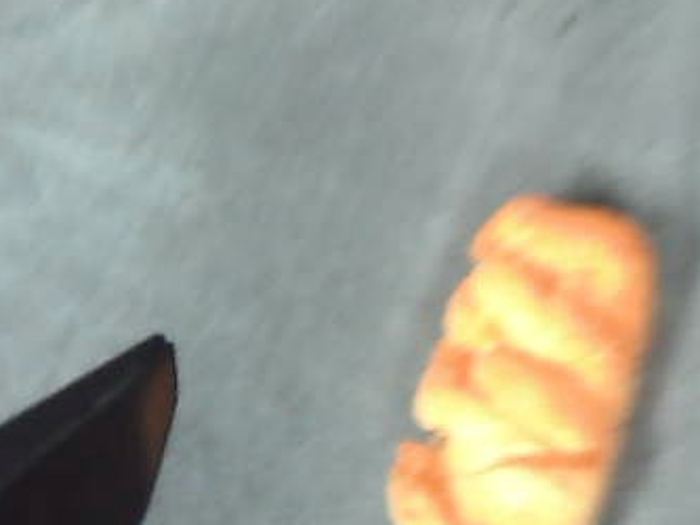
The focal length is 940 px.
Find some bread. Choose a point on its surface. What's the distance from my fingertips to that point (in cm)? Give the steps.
Where the fingertips would meet: at (474, 362), depth ≈ 12.3 cm
Bread: at (528, 389), depth ≈ 25.1 cm
Ahead = object depth − fingertip depth = 25.1 − 12.3 = 12.8 cm
Right of the fingertips ≈ 1.5 cm
Down from the fingertips ≈ 3.8 cm
Distance = √(ahead² + right² + down²) = √(12.8² + 1.5² + 3.8²) = 13.4 cm
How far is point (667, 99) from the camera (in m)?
0.311
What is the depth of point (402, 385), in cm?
30.9
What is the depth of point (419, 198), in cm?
32.9
